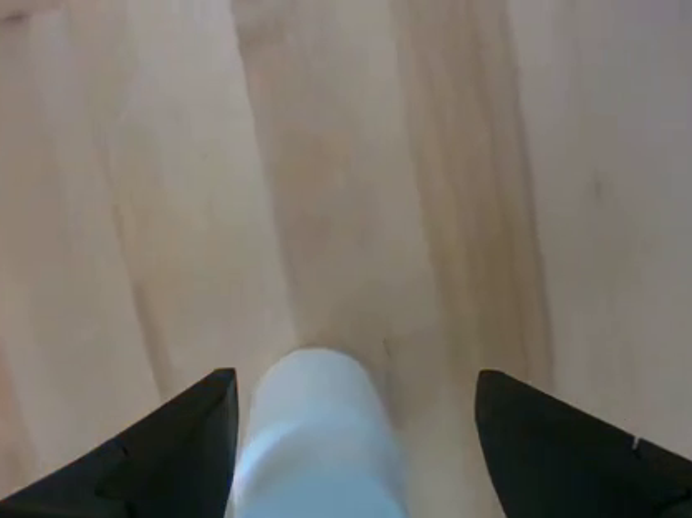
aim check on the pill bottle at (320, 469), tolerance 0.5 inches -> no
